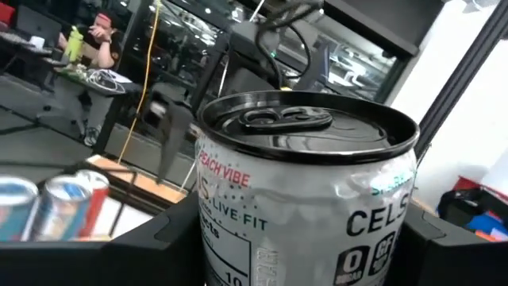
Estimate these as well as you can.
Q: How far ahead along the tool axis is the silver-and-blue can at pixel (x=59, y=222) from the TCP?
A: Around 17 centimetres forward.
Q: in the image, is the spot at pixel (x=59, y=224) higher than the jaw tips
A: No.
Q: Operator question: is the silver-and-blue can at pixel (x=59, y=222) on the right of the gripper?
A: No.
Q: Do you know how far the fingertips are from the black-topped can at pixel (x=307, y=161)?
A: I estimate 6 centimetres.
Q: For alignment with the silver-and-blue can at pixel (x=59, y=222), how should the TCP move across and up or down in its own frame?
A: It's 26 centimetres left and 14 centimetres down in the gripper's frame.
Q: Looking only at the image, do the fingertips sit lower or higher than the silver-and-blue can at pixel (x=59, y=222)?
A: The fingertips are higher in the image.
